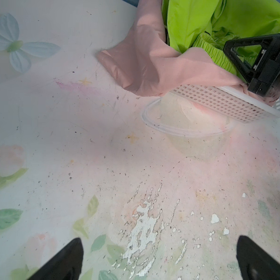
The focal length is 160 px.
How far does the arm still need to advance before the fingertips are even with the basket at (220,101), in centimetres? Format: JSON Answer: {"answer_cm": 29.8}
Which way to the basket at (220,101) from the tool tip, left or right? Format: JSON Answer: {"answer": "right"}
